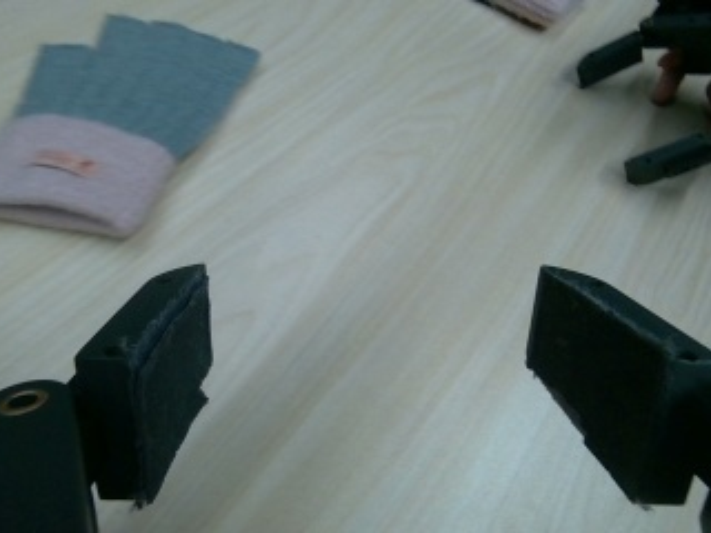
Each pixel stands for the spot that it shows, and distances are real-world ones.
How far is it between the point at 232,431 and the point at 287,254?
0.086 metres

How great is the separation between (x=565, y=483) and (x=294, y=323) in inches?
5.33

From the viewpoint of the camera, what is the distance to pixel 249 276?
0.224 meters

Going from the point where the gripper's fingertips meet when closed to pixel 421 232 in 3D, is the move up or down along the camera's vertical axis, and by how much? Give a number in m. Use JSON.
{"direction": "up", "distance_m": 0.026}

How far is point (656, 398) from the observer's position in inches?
2.78

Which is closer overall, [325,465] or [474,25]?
[325,465]

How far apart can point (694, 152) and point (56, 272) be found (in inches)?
13.48

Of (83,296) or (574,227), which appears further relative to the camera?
(574,227)

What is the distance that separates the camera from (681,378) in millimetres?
69

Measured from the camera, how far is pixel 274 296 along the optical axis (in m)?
0.221

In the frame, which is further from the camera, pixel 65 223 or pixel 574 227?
pixel 574 227

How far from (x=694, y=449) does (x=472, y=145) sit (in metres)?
0.251

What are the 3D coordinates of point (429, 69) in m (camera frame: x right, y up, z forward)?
(0.050, 0.133, 0.328)

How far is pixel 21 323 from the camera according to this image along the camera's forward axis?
0.192 meters

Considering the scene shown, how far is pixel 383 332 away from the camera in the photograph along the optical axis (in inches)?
8.85

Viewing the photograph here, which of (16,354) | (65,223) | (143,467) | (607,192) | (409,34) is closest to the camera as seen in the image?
(143,467)

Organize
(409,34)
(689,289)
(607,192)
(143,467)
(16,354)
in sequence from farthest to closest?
1. (409,34)
2. (607,192)
3. (689,289)
4. (16,354)
5. (143,467)

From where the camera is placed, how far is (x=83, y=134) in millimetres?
222

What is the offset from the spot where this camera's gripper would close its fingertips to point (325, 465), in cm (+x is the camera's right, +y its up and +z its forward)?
(-1.5, -7.2, 7.8)

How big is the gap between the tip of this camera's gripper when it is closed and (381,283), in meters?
0.124

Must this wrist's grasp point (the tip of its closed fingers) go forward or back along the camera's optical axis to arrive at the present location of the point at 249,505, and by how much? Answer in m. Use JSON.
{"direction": "forward", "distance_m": 0.065}

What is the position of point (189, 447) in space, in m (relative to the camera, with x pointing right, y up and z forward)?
(-0.064, -0.070, 0.183)

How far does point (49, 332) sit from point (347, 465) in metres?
0.134

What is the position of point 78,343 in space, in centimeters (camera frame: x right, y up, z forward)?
(-11.5, -3.2, 19.3)

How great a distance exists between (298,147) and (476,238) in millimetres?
110

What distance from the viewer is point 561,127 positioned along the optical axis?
1.071 ft

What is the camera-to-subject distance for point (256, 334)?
0.692 ft
